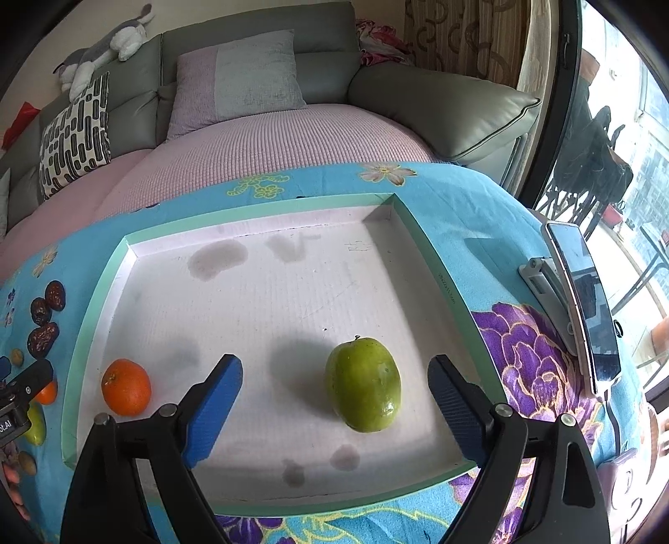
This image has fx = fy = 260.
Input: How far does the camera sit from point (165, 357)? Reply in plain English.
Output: Around 15 centimeters.
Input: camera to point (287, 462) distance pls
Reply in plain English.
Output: Looks like 12 centimeters.
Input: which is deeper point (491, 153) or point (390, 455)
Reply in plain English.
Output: Farther: point (491, 153)
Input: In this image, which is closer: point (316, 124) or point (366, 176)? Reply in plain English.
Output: Point (366, 176) is nearer.
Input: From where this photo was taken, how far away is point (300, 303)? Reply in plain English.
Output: Roughly 19 centimeters from the viewpoint.
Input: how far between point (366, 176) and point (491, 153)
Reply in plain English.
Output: Close to 32 centimeters.
